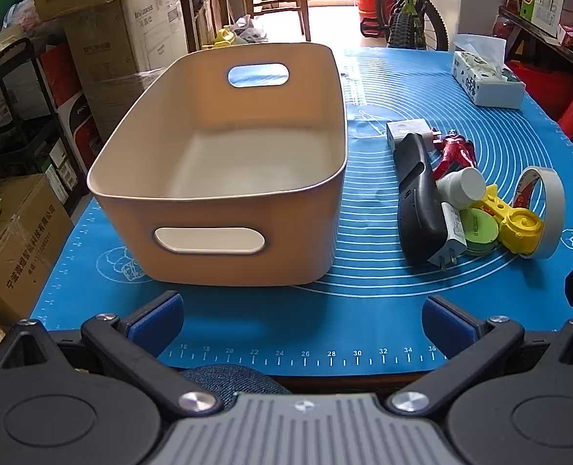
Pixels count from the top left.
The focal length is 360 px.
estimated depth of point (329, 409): 5.8 centimetres
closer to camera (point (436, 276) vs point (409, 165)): point (436, 276)
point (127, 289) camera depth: 31.6 centimetres
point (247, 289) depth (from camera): 30.7 centimetres
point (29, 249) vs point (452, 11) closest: point (29, 249)
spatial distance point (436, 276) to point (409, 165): 12.8 centimetres
